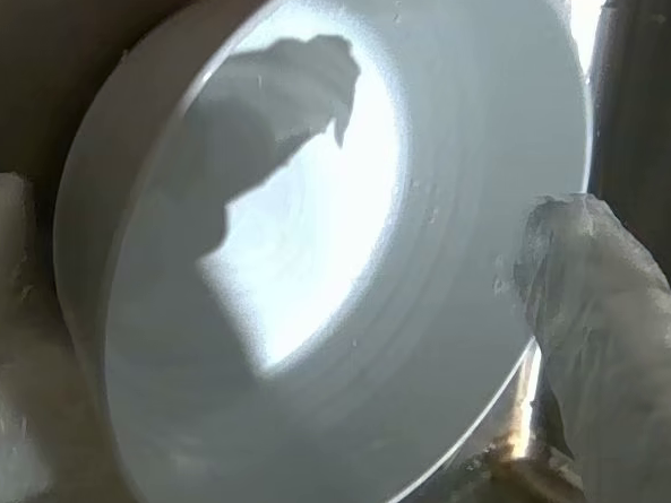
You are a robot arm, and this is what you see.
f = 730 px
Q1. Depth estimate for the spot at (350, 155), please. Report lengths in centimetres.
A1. around 18 cm

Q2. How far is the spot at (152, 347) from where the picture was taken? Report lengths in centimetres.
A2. around 16 cm

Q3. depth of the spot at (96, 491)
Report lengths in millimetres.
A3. around 171 mm

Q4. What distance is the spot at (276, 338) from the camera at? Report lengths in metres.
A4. around 0.18 m

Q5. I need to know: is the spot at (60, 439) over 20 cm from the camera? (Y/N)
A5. N

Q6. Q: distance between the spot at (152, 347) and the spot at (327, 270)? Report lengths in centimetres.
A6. around 5 cm

